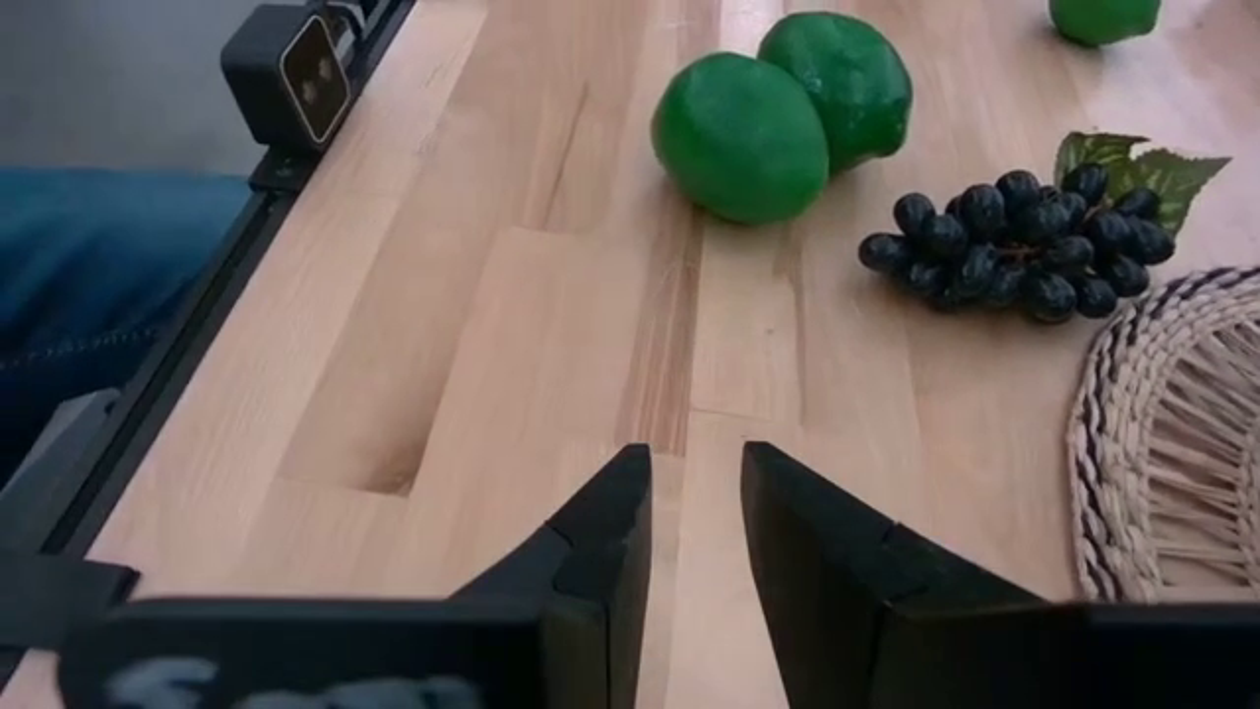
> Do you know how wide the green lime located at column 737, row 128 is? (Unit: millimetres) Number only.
78
